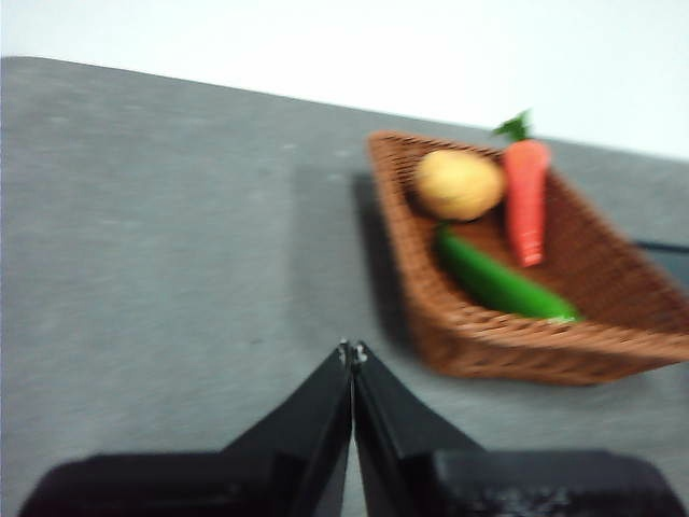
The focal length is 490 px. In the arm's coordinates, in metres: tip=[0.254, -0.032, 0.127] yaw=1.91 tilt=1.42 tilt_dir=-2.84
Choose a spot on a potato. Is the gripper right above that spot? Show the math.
Potato: pixel (460, 183)
Going straight down, the gripper lands: below the picture
Offset right in the picture ≈ 0.103 m
Offset up in the picture ≈ 0.294 m
Picture right, in the arm's axes = (cos(yaw), sin(yaw)) = (cos(1.91), sin(1.91)) = (-0.333, 0.943)
Picture up, in the arm's axes = (-sin(yaw), cos(yaw)) = (-0.943, -0.333)
Move = offset right · picture right + offset up · picture up = 0.103 · (-0.333, 0.943) + 0.294 · (-0.943, -0.333) = (-0.312, -0.001) m
Target = tip + move = (0.254, -0.032) + (-0.312, -0.001) = (-0.058, -0.033) m
Length of the move = √((-0.312)² + (-0.001)²) = 0.312 m
Lined up (within 0.02 m)? 0.312 ≥ 0.02, so no
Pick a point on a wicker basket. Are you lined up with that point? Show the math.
Wicker basket: pixel (506, 345)
Going straight down, the gripper lands: below the picture
Offset right in the picture ≈ 0.094 m
Offset up in the picture ≈ 0.097 m
Picture right, in the arm's axes = (cos(yaw), sin(yaw)) = (cos(1.91), sin(1.91)) = (-0.333, 0.943)
Picture up, in the arm's axes = (-sin(yaw), cos(yaw)) = (-0.943, -0.333)
Move = offset right · picture right + offset up · picture up = 0.094 · (-0.333, 0.943) + 0.097 · (-0.943, -0.333) = (-0.123, 0.056) m
Target = tip + move = (0.254, -0.032) + (-0.123, 0.056) = (0.131, 0.024) m
Length of the move = √((-0.123)² + 0.056²) = 0.135 m
Lined up (within 0.02 m)? 0.135 ≥ 0.02, so no
